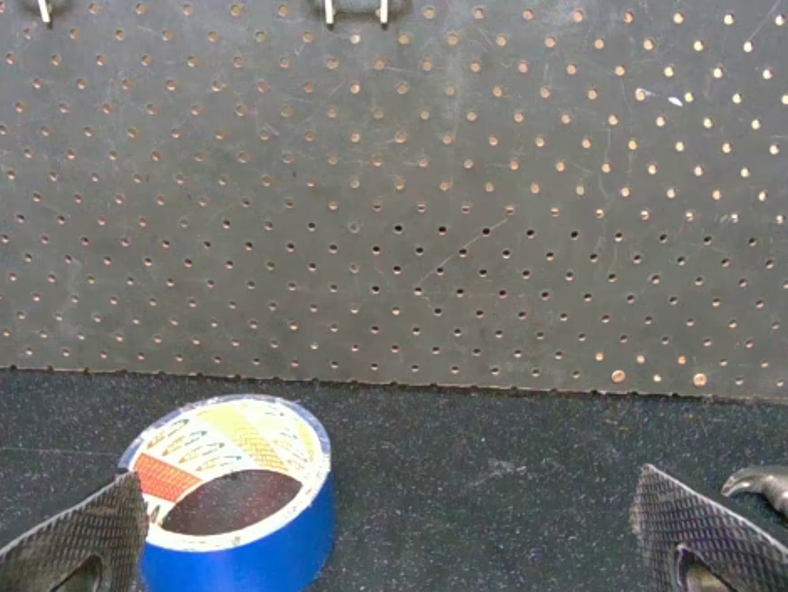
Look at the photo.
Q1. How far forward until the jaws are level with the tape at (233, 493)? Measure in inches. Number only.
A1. 5

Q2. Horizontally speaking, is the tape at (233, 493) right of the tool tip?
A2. no

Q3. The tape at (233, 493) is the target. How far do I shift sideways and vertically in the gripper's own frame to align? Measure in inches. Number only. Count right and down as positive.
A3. (-3, 6)

